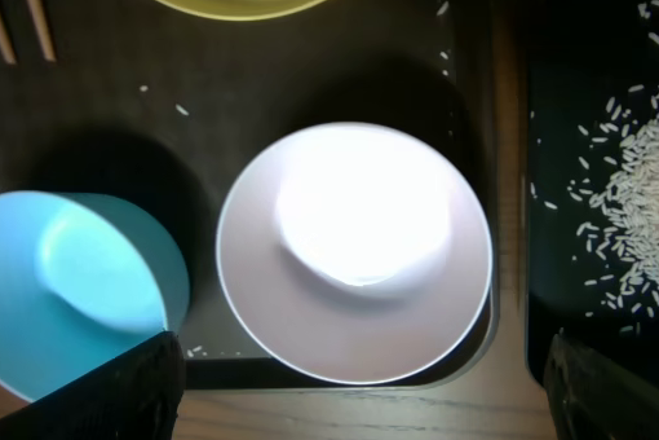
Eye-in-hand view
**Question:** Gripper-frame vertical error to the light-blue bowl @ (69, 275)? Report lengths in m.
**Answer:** 0.065 m down

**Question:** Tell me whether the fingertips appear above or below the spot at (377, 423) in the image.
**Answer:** Above

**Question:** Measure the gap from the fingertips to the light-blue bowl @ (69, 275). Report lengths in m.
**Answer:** Roughly 0.234 m

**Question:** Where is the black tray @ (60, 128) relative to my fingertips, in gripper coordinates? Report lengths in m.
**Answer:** 0.166 m to the left / 0.020 m up / 0.156 m forward

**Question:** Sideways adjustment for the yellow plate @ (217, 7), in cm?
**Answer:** 6.7 cm to the left

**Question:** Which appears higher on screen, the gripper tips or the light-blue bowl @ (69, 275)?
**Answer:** The light-blue bowl @ (69, 275)

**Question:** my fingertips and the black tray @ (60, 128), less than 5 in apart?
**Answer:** Nope

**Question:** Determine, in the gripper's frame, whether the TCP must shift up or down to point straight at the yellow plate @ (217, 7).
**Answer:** Up

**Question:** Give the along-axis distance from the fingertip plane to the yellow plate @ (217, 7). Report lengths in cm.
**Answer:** Roughly 14.5 cm

